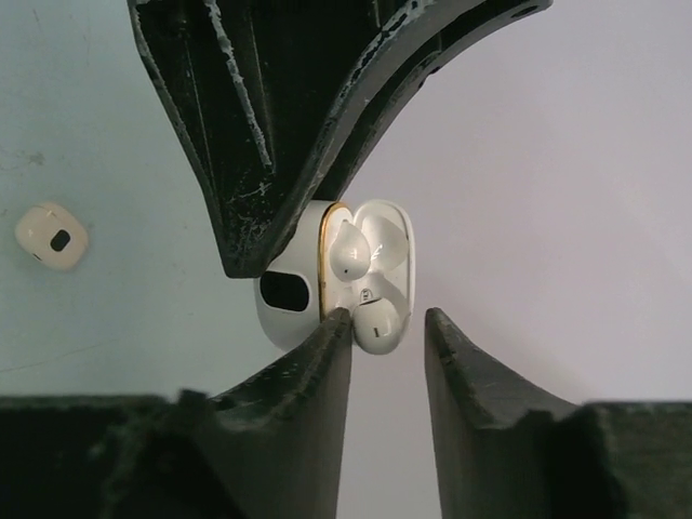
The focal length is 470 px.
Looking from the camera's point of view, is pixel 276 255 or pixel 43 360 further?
pixel 43 360

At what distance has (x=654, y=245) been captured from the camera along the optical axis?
61.8 cm

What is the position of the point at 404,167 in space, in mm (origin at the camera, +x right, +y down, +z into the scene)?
(98, -152, 765)

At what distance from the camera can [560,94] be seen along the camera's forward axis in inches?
27.05

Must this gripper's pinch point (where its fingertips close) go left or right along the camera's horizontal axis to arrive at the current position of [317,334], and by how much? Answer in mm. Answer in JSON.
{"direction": "left", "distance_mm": 19}

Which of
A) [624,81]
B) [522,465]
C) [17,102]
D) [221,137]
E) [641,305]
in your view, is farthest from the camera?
[624,81]

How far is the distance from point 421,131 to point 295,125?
0.683 metres

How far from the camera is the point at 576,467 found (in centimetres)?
3.2

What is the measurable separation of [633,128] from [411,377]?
0.501m

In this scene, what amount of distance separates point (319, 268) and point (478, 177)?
0.638 m

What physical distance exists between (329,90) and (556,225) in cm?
64.4

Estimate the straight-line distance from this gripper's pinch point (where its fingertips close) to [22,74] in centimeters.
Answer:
40.3

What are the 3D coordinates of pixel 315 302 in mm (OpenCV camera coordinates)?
(-9, 13, 138)

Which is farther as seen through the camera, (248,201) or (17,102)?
(17,102)

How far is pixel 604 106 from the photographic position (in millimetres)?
662

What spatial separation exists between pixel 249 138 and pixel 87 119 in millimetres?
403

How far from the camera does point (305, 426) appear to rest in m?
0.074

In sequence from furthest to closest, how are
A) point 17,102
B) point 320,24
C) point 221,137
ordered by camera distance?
point 17,102
point 221,137
point 320,24

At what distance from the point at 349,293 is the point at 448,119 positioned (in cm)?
67.4

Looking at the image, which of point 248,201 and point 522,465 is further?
point 248,201

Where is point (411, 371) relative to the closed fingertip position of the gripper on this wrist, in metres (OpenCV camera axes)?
(0.091, 0.158, 0.578)

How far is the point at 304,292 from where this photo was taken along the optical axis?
139mm

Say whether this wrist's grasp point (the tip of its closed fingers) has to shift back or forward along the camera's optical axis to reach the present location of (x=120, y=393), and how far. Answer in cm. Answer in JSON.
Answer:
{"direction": "forward", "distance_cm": 31.7}

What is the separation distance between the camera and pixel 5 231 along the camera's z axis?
1.229ft

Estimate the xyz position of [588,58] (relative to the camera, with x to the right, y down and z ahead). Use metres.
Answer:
(0.371, -0.307, 0.677)

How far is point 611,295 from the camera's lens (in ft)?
2.071

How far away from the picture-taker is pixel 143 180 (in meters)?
0.513
